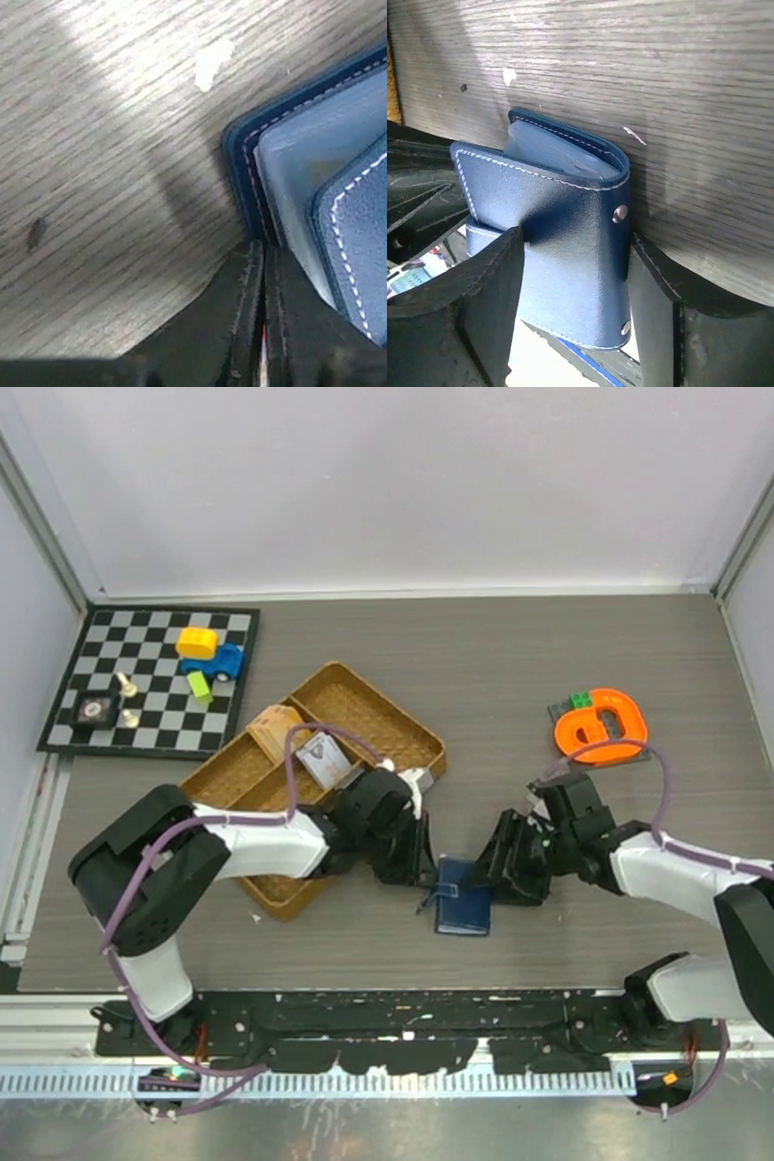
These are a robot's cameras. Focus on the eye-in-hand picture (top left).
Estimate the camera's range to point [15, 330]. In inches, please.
5.0in
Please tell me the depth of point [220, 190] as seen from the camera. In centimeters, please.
14.1cm
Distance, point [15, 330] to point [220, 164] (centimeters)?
5.1cm
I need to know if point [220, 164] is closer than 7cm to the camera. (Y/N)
N
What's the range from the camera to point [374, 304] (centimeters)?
14.4cm
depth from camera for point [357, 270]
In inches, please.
5.5in
